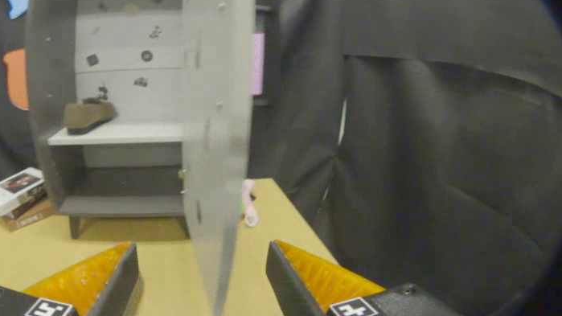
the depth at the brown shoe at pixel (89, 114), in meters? 0.51
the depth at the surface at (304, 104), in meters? 1.18
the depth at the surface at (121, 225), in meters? 0.63
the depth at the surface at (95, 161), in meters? 0.69
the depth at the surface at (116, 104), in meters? 0.65
